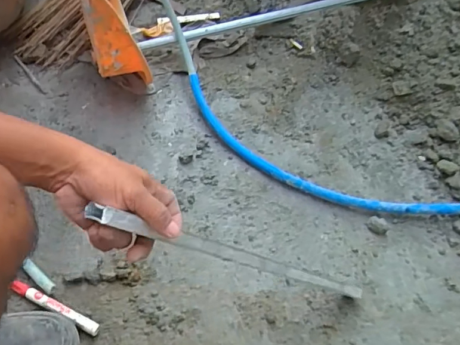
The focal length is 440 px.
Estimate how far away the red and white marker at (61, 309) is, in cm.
62.9
